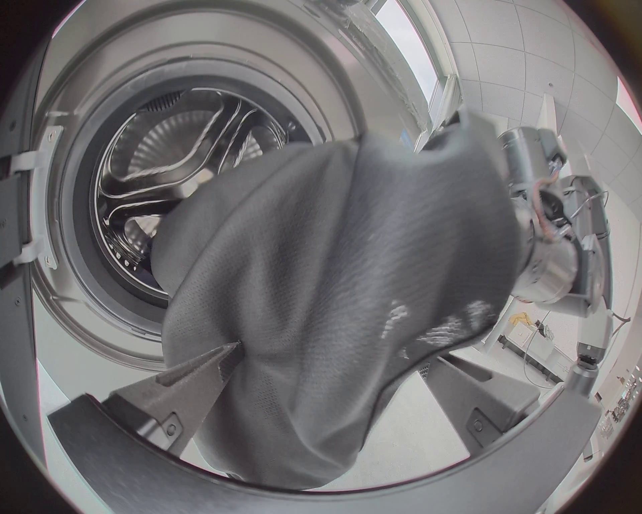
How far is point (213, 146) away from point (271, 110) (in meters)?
0.253

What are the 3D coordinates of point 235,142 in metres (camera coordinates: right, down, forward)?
(-0.204, -0.272, 0.343)

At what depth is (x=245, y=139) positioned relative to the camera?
0.361 m

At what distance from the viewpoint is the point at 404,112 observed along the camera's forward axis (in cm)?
22.6

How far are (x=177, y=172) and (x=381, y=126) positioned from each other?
16.08 inches

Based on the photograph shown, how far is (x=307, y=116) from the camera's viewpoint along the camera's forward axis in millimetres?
155

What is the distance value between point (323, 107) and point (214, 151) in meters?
0.293

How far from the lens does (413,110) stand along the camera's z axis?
0.226m

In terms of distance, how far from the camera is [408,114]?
23.3 centimetres

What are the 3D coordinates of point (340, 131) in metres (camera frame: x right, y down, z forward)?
(0.026, -0.161, 0.193)

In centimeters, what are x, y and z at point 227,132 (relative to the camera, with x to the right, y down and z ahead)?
(-21.6, -28.9, 32.1)

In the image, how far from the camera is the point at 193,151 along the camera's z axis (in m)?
0.291

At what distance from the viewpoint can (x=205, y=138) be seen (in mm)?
296

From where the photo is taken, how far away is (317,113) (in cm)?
16.5

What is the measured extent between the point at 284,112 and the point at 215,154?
0.273 m

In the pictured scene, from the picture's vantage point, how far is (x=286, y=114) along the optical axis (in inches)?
6.03

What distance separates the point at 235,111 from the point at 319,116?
0.306 metres
